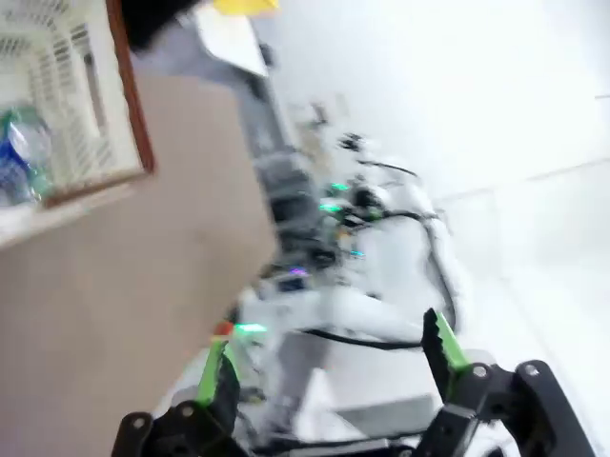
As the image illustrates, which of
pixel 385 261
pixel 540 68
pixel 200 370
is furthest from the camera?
pixel 540 68

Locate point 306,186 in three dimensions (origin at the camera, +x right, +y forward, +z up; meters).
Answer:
(0.010, 2.611, 0.375)

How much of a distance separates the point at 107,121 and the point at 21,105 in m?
0.172

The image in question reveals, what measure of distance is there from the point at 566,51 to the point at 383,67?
8.462ft

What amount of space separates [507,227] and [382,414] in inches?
159.47

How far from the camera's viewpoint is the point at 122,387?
1.404ft

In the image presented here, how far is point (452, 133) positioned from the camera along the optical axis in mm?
3949

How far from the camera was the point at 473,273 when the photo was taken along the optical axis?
460.0cm

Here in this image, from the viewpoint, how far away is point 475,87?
3655 millimetres

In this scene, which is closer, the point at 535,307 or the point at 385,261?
the point at 385,261

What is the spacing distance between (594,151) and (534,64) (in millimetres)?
1498

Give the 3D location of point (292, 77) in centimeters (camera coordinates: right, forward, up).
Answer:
(-17.0, 418.7, 206.1)

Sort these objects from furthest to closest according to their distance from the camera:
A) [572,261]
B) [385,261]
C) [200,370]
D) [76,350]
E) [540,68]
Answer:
[572,261]
[540,68]
[385,261]
[200,370]
[76,350]

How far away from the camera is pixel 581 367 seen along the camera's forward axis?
2.350 metres

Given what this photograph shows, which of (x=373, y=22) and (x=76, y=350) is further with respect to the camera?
(x=373, y=22)

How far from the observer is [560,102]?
337.7 cm

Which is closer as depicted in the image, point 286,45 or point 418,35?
point 418,35

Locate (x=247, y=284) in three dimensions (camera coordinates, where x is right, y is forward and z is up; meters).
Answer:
(-0.155, 0.911, -0.131)

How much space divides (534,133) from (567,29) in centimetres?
161.5

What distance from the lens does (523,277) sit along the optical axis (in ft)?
13.269

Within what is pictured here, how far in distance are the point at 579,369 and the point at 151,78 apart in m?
3.767

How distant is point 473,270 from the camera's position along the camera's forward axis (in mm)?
4584

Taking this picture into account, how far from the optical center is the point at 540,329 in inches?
121.21
